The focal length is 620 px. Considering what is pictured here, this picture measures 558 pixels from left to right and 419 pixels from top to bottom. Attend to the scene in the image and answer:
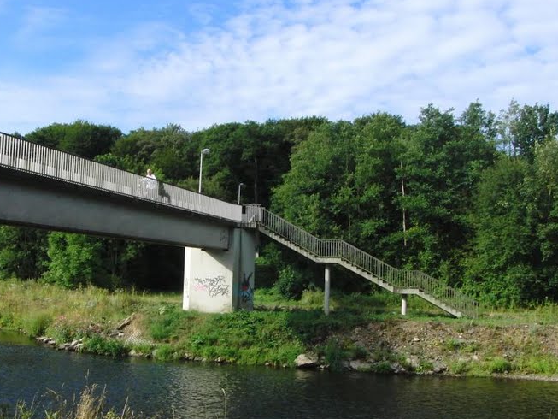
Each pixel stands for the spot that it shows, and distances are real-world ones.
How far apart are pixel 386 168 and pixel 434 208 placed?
4.89 m

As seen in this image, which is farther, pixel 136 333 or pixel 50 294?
pixel 50 294

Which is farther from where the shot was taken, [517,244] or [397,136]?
[397,136]

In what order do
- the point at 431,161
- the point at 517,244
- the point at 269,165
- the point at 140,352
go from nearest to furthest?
the point at 140,352 < the point at 517,244 < the point at 431,161 < the point at 269,165

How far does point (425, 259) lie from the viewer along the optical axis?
43515 millimetres

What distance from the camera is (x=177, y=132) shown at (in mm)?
77435

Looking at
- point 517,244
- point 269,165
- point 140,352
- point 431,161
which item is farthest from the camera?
point 269,165

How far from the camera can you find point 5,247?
195 ft

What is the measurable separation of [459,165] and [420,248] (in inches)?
283

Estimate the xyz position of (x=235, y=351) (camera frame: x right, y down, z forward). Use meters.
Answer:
(-2.16, 7.05, 30.21)

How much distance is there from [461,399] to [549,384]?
246 inches

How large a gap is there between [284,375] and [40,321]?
16899 mm

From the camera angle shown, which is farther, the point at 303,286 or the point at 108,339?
the point at 303,286

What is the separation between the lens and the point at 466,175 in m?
46.4

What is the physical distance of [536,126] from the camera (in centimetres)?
5940

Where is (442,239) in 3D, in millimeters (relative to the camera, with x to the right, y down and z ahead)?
(11672, 2153, 45000)

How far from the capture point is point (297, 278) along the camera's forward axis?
46.0 metres

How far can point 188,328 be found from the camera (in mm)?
32381

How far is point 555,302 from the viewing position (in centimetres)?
3791

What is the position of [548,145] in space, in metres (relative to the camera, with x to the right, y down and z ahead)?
(16.97, -3.97, 40.42)

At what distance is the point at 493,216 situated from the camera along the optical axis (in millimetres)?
40002

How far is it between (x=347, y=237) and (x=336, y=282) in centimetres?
340

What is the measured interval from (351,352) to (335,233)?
54.1 feet
